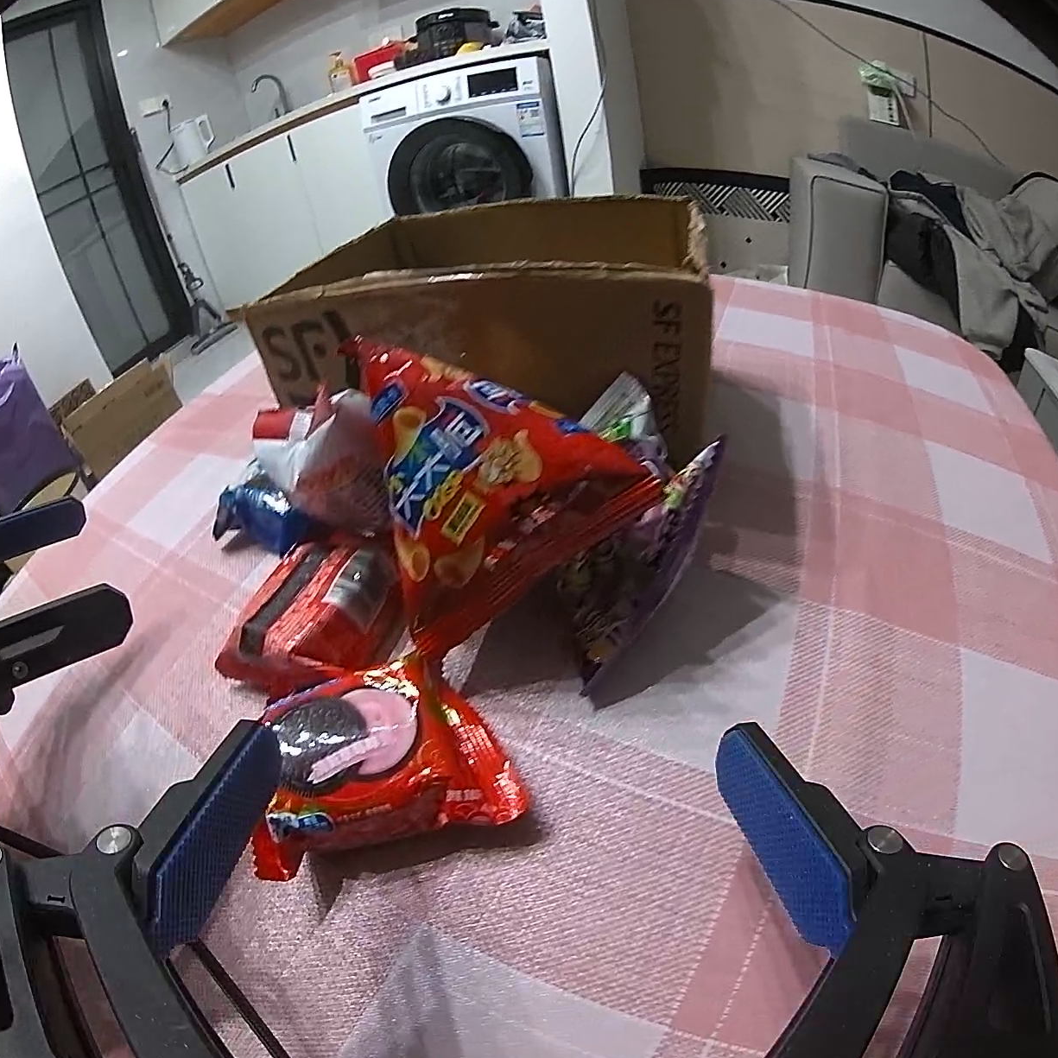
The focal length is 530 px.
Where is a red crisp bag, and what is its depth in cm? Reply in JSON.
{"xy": [500, 488], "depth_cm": 16.3}
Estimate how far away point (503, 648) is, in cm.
21.6
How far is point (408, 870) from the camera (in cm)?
16.0
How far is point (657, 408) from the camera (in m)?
0.208
